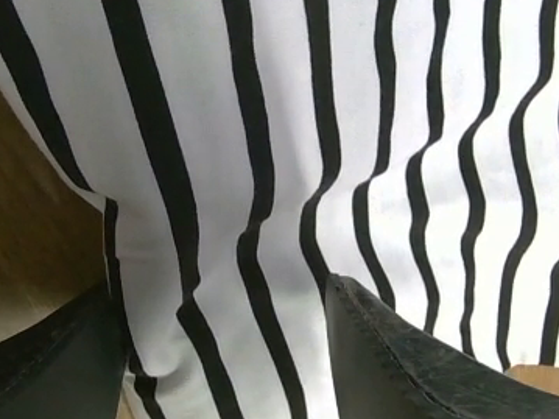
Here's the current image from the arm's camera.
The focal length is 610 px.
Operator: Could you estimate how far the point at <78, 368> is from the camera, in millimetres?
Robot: 105
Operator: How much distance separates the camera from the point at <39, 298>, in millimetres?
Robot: 142
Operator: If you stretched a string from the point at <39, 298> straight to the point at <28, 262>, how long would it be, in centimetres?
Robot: 1
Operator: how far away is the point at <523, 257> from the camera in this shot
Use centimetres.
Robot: 20
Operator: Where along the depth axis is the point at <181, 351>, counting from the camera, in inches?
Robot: 6
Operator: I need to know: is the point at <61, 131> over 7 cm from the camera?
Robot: Yes.
